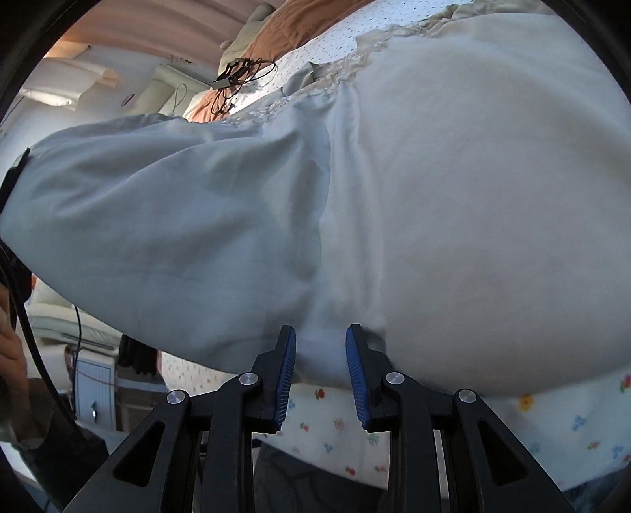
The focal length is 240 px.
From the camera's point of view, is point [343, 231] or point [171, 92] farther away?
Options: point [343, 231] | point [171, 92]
point [171, 92]
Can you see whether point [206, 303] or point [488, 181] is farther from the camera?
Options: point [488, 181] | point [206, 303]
point [206, 303]
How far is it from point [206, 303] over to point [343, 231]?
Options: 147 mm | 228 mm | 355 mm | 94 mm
94 mm
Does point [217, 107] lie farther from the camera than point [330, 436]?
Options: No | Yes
Yes
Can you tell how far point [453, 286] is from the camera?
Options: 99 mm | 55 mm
99 mm
